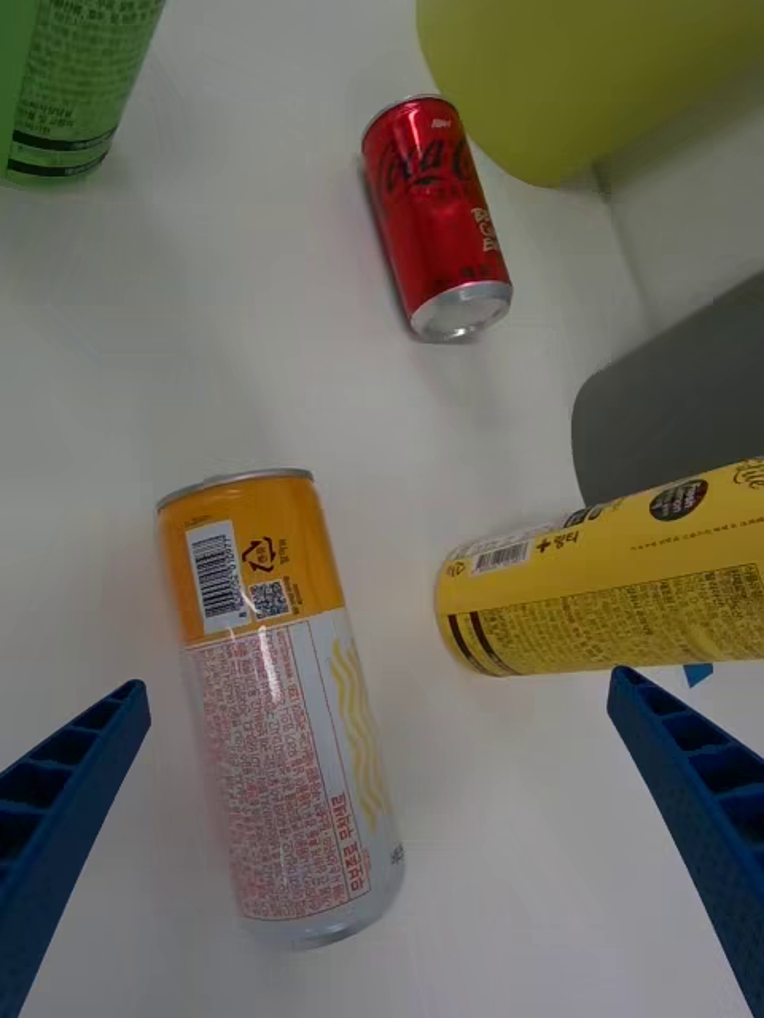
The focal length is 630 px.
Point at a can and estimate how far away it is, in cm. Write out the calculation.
Location: (430, 210)
Edge pixels: (398, 104), (470, 337)
Size in pixels = √((470 - 398)² + (337 - 104)²) = 244 px
Actual size ≈ 11.4 cm
Distance = focal length × actual size / size in pixels = 630 × 11.4 / 244 = 29.4 cm
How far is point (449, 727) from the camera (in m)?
0.270
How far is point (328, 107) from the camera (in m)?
0.326
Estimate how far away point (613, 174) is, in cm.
50.6
